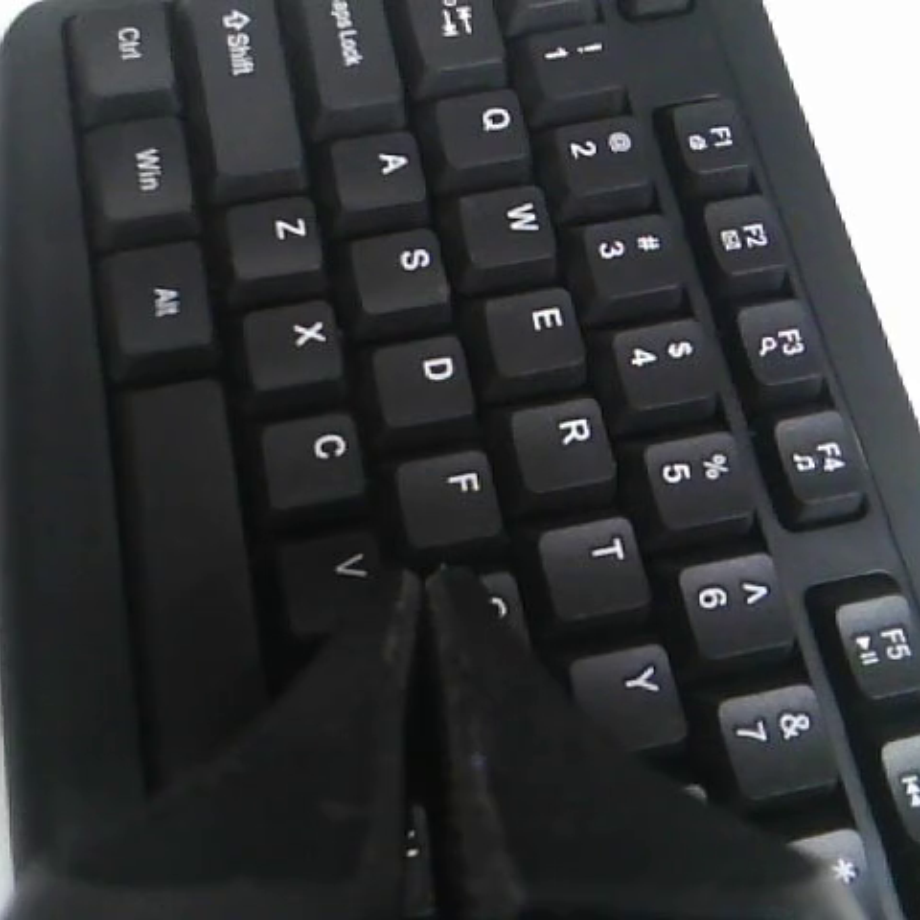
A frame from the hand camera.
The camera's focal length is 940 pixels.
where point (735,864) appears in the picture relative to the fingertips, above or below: below
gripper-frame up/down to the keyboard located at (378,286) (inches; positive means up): 1.6
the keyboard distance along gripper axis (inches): 2.0
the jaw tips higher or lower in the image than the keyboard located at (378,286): lower
